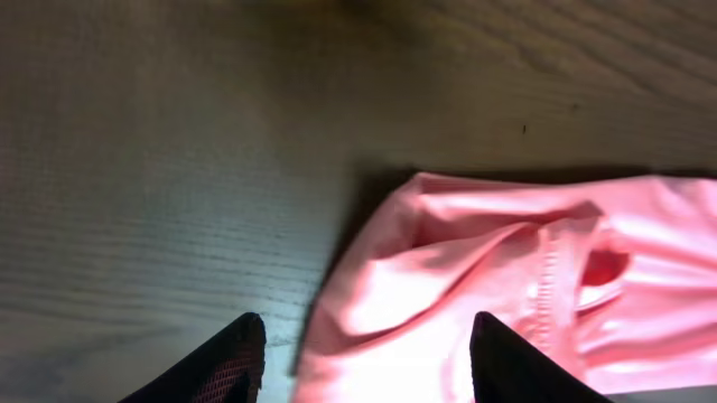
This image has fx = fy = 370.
From where this photo was taken, how far away is the surface at 78,19 in millimetres? Answer in a sentence. The distance between the lens and the surface at 78,19 is 174 mm.
In three-dimensional space, how far apart are the surface at 84,73 and the surface at 343,237 in millimetres? Answer in a sentence. The surface at 343,237 lies at a distance from the surface at 84,73 of about 159 mm.
Does the camera see the surface at 84,73 at a greater distance than the surface at 510,85? Write 1 for yes and 0 for no. 0
Is the surface at 416,301 at a shallower depth than the surface at 343,237? Write 1 for yes and 0 for no. 1
How far is the surface at 288,74 from me, looking through this camera in millimetres? Answer in a sentence. As far as I can tell, the surface at 288,74 is 198 mm from the camera.
Estimate depth: the surface at 357,26. In millimetres, please. Answer in a sentence. The z-distance from the camera to the surface at 357,26 is 200 mm.
